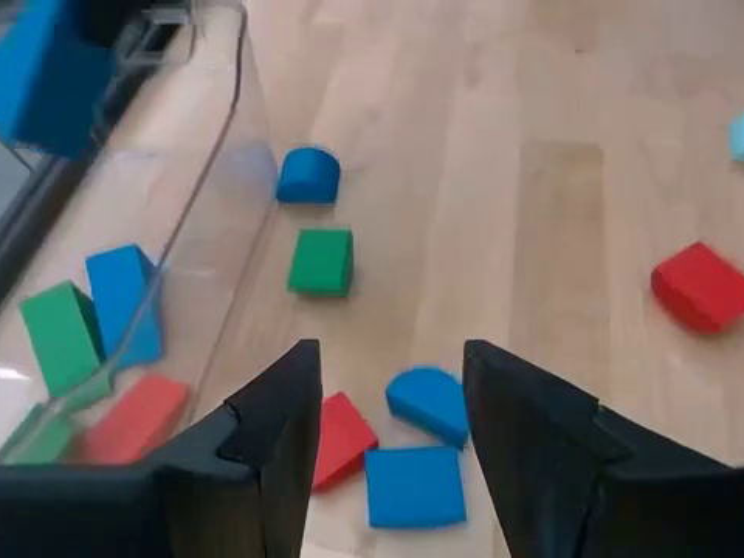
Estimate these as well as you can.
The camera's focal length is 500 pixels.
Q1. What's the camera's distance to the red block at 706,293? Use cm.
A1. about 22.5 cm

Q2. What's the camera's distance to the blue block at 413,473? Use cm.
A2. about 20.1 cm

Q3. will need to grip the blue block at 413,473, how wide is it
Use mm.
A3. about 37 mm

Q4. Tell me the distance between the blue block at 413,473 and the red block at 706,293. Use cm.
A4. about 15.6 cm

